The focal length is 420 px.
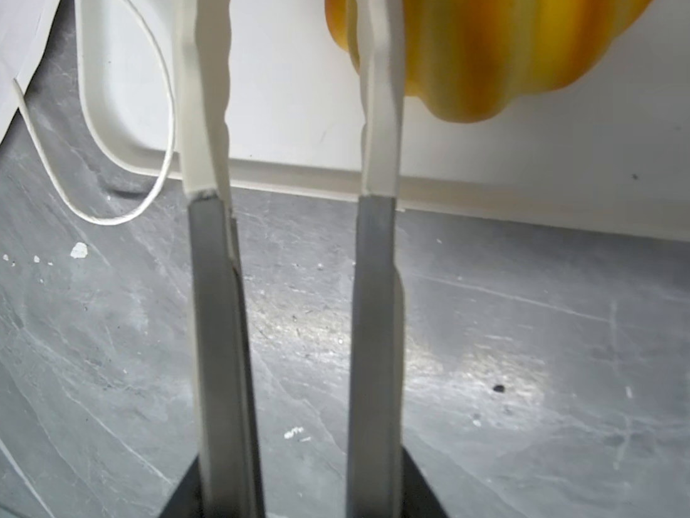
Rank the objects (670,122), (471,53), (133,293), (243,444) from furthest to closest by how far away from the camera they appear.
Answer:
1. (133,293)
2. (670,122)
3. (471,53)
4. (243,444)

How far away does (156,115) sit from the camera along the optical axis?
7.29 inches

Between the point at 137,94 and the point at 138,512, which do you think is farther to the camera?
the point at 138,512

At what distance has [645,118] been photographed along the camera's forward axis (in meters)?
0.140

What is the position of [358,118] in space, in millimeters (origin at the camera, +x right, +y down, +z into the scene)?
(5, -52, 162)

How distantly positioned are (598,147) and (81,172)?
231 mm

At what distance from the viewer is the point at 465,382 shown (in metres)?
0.178

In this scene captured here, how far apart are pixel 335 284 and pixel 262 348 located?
49 mm

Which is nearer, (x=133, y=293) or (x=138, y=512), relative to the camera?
(x=133, y=293)

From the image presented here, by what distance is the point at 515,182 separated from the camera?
15.4 cm

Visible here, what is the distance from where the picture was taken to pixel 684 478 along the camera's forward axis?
0.165 metres

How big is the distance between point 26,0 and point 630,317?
0.966ft

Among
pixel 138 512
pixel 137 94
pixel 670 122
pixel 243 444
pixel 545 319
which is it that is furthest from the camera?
pixel 138 512

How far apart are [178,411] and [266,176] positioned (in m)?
0.134

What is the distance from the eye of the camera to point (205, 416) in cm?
7.3

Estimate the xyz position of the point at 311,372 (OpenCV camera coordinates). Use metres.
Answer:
(-0.016, 0.048, 0.197)

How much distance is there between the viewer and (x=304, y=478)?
211mm

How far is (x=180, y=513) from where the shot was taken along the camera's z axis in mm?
74

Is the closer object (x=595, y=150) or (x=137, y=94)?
(x=595, y=150)

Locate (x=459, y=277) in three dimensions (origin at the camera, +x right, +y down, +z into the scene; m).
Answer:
(0.043, 0.006, 0.169)

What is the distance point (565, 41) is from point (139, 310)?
0.212 meters

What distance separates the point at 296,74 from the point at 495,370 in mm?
133

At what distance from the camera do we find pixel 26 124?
8.33 inches
